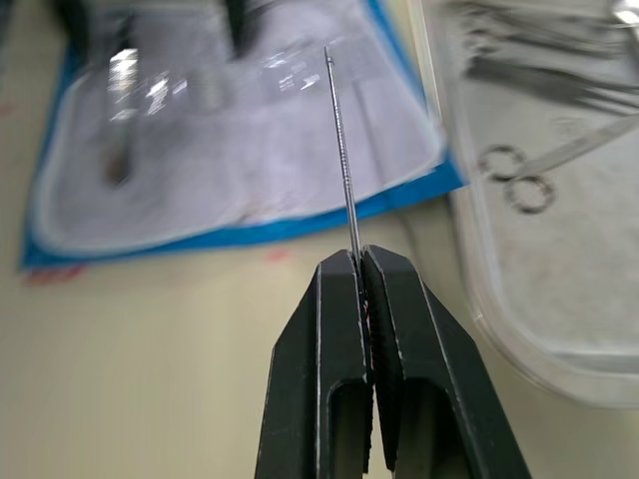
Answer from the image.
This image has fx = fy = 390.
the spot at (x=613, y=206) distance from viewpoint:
8.2 inches.
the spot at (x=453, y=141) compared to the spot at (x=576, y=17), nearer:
The spot at (x=453, y=141).
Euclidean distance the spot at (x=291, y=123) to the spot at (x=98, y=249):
4.2 inches.
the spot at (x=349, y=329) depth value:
2.5 inches.
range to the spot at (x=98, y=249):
6.4 inches.
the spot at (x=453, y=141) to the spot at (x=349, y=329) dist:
6.7 inches.
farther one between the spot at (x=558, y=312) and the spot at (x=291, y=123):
The spot at (x=291, y=123).
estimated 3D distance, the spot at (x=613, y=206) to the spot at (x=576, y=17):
6.3 inches.
